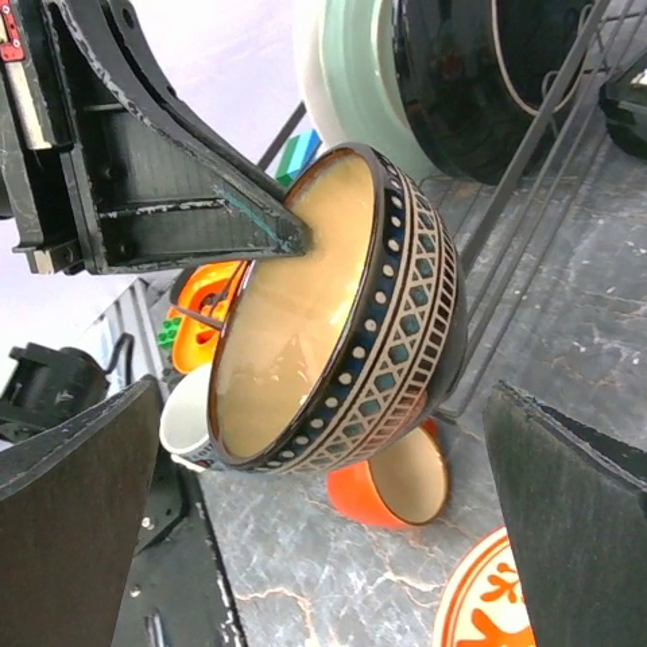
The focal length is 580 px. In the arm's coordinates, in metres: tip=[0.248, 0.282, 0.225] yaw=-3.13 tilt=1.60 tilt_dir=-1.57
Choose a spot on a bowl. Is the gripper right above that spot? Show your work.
Bowl: at (340, 353)
Going straight down, the gripper lands at: (324, 393)
Error right in the picture ≈ 0.010 m
Error up in the picture ≈ 0.005 m
Picture right, in the arm's axes = (cos(yaw), sin(yaw)) = (cos(-3.13), sin(-3.13)) = (-1.000, -0.012)
Picture up, in the arm's axes = (-sin(yaw), cos(yaw)) = (0.012, -1.000)
Move = error right × picture right + error up × picture up = 0.010 × (-1.000, -0.012) + 0.005 × (0.012, -1.000) = (-0.010, -0.005) m
New position = tip + move = (0.248, 0.282) + (-0.010, -0.005) = (0.238, 0.277) m
Distance to move = √((-0.010)² + (-0.005)²) = 0.011 m
Lined up (within 0.02 m)? 0.011 < 0.02, so yes
